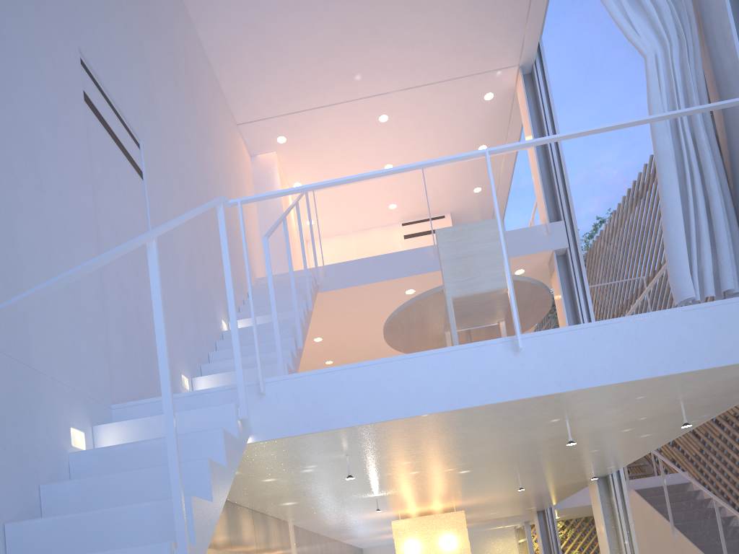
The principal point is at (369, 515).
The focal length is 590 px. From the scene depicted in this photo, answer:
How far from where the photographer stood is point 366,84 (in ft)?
11.5

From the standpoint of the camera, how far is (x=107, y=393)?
1.58 metres

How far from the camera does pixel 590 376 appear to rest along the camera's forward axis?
1469 millimetres

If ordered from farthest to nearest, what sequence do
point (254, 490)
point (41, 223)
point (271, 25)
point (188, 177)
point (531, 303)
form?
point (271, 25), point (188, 177), point (254, 490), point (531, 303), point (41, 223)

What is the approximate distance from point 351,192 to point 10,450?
13.3 ft

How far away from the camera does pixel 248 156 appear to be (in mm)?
3894

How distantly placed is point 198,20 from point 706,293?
2.95 m

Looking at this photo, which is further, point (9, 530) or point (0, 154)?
point (0, 154)

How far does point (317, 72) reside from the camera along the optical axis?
3.39 m

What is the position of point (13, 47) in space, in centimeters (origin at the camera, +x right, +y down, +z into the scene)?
(-83, -109, 138)

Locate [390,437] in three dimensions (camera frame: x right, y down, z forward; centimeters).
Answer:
(6, -22, 170)

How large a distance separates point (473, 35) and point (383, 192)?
1326 mm

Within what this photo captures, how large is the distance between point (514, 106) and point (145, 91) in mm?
2655

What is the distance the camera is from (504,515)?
5.08 m

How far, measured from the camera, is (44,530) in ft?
3.62

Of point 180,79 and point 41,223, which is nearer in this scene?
point 41,223

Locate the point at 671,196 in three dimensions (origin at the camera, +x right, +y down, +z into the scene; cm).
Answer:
(81, -85, 159)

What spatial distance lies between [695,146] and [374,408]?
116 cm

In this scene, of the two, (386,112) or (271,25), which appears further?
(386,112)

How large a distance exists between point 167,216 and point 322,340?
2.02 meters

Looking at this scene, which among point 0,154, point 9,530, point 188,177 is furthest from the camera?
point 188,177

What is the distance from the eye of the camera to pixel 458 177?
4462 mm

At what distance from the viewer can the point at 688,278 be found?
1.56 m
